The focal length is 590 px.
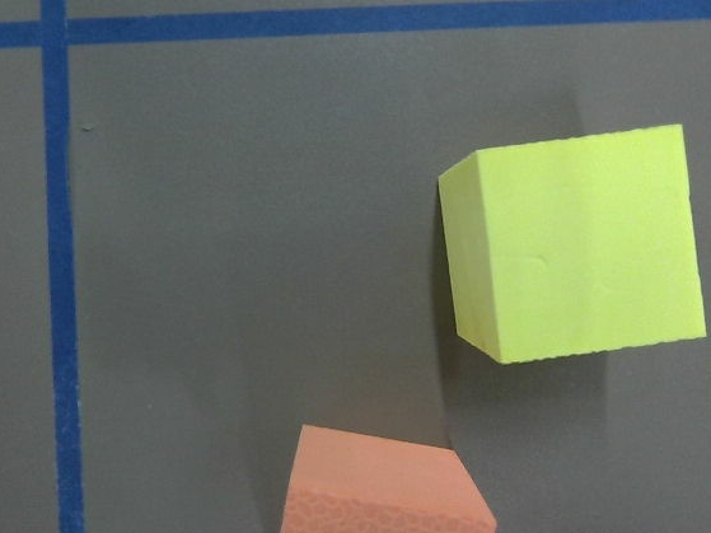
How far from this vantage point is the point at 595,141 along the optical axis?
170 mm

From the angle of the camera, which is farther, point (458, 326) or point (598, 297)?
point (458, 326)

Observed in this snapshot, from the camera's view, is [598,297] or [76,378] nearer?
[598,297]

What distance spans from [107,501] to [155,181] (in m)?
0.13

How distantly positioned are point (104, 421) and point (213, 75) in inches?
5.54

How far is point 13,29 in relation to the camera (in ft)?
0.72

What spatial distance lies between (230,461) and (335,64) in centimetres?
16.0

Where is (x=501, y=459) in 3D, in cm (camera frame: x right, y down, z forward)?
(5.7, 7.6, 23.3)

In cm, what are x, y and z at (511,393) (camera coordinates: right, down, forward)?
(6.1, 5.0, 23.3)

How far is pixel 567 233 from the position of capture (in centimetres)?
17.0

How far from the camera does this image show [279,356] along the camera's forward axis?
0.23 meters

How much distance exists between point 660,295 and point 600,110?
92mm

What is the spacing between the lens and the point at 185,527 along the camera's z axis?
0.23 m

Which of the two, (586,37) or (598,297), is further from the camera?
(586,37)

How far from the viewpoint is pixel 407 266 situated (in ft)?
0.75

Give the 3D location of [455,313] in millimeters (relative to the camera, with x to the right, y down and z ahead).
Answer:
(38, 18, 227)

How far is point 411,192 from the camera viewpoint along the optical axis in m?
0.23

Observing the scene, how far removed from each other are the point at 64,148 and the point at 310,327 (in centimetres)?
11.8

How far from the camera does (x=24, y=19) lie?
221 mm

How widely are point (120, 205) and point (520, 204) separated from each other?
14.9 centimetres

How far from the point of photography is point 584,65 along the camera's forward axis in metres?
0.23
